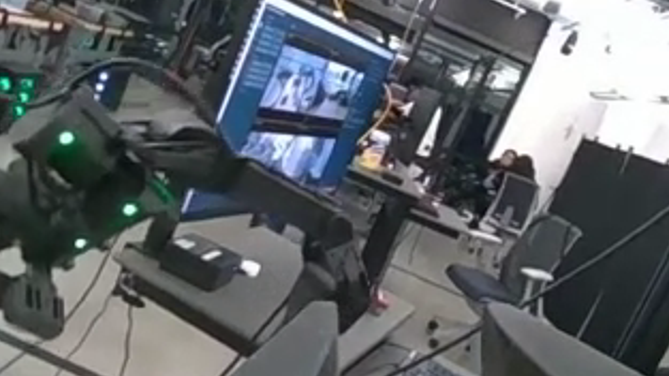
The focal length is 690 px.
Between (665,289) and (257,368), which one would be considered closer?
(257,368)

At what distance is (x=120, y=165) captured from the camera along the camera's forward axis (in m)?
0.590

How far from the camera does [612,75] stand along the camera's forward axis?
191.74 inches

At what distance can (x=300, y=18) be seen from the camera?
3.953ft

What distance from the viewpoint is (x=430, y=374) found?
1.430 m

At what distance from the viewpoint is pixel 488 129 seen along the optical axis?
505.7 centimetres

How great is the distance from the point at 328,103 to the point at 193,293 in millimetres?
502

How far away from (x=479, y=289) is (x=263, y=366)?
161.72 inches

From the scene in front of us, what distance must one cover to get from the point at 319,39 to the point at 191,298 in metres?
0.529

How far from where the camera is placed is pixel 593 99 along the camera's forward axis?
4.913m

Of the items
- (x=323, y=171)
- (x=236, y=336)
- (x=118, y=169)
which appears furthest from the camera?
(x=323, y=171)

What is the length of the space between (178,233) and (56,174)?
2.437 ft

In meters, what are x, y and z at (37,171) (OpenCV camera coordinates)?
(-0.244, -0.013, 0.570)

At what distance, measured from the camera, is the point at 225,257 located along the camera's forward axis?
1279 millimetres

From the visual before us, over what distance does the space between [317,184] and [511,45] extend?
3.817 metres

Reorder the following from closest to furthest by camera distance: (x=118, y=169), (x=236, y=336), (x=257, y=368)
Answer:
1. (x=257, y=368)
2. (x=118, y=169)
3. (x=236, y=336)

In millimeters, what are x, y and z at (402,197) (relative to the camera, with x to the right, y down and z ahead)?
(355, 52, 3604)

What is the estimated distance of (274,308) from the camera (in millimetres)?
1260

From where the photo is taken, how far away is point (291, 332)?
9.4cm

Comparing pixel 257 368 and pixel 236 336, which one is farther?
pixel 236 336

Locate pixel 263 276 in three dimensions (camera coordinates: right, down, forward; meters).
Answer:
(-0.140, 0.177, 1.377)

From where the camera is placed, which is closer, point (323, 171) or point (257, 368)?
point (257, 368)

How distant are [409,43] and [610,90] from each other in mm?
1466
